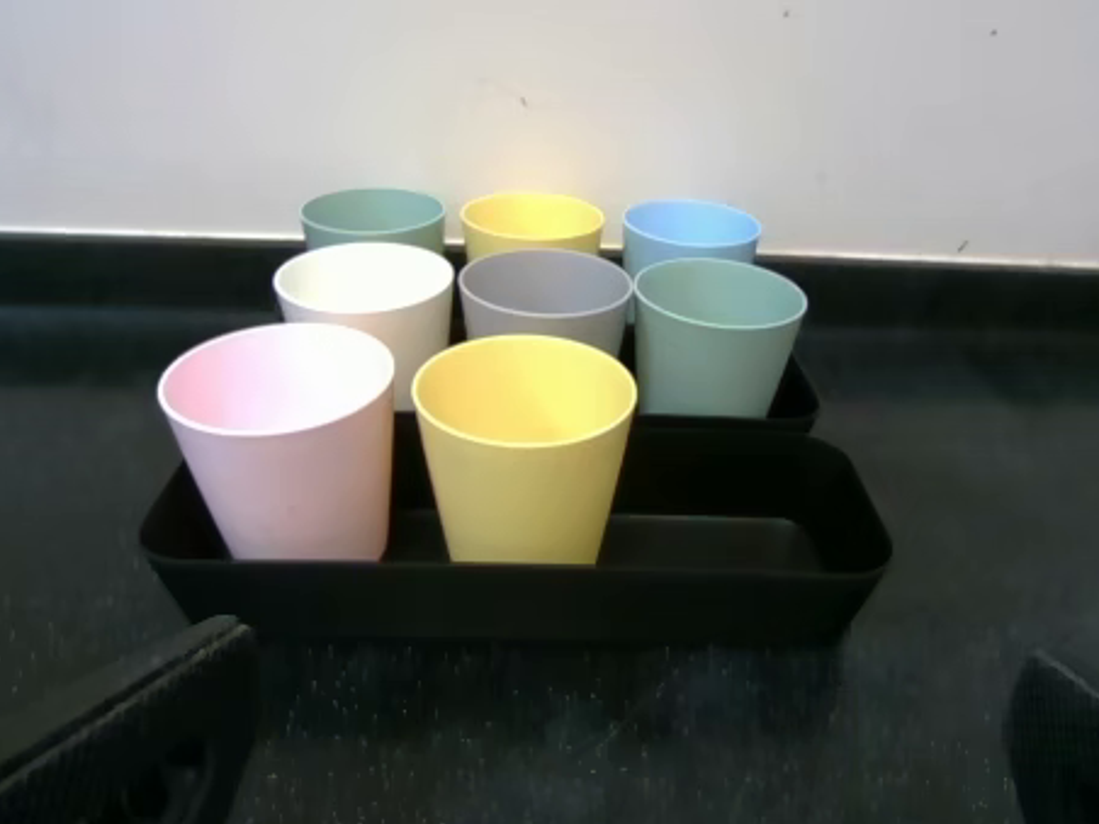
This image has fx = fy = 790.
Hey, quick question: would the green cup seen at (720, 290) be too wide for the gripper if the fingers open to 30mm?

yes

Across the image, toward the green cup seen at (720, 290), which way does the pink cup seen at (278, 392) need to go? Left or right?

right

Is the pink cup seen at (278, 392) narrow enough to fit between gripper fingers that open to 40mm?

no

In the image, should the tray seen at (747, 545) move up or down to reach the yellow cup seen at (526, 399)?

up

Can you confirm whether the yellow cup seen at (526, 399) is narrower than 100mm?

yes

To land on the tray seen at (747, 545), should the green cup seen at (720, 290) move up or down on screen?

down

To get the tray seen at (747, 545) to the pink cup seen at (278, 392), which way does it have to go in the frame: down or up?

up

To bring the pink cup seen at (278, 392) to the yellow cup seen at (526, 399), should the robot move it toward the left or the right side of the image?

right

